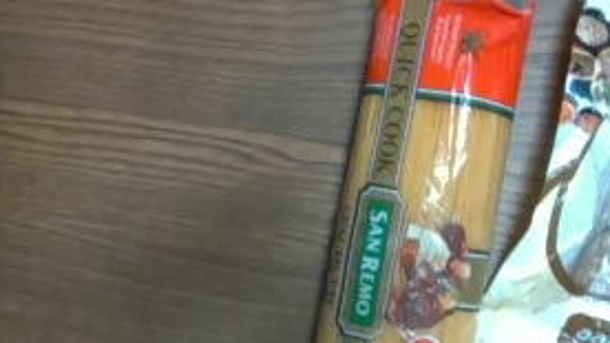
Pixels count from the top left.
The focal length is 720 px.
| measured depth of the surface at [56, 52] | 433 millimetres |
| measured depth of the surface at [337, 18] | 418 millimetres |
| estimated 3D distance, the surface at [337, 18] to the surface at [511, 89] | 106 millimetres |
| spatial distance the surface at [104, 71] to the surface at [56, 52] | 33 millimetres |
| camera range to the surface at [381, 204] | 376 millimetres |
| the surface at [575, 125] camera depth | 377 millimetres |
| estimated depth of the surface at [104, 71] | 429 millimetres |
